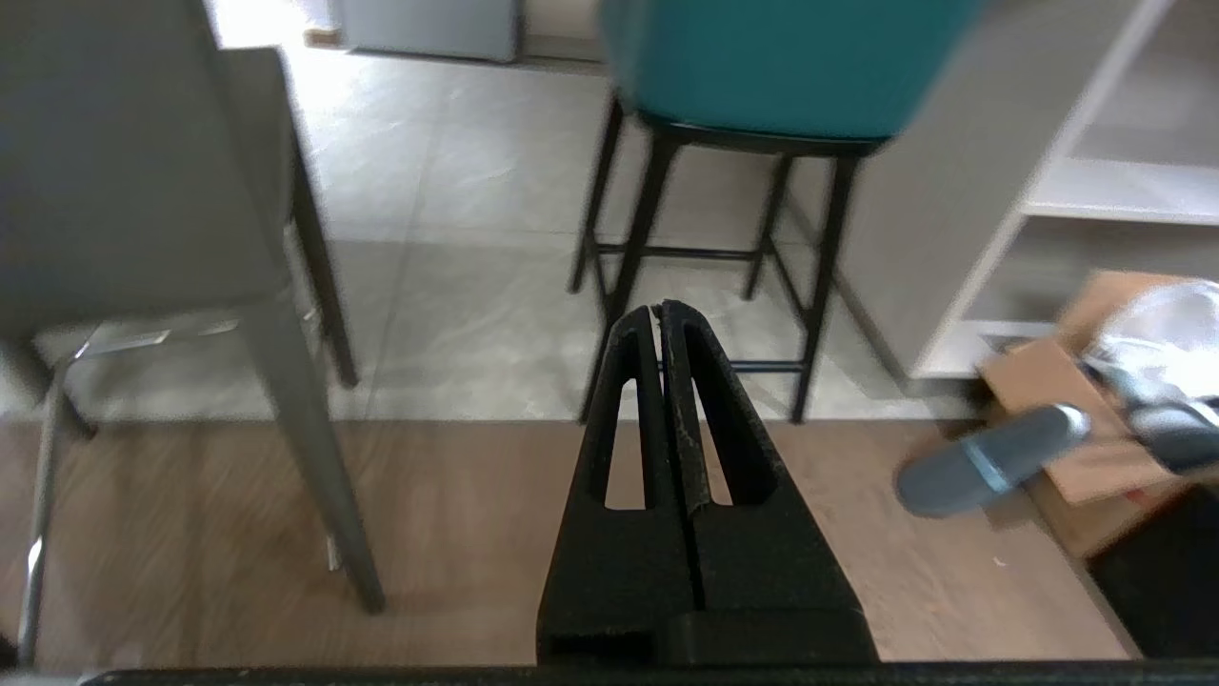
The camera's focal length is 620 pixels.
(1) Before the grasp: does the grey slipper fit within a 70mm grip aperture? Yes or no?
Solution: No.
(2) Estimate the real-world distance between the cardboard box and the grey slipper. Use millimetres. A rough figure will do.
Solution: About 141mm.
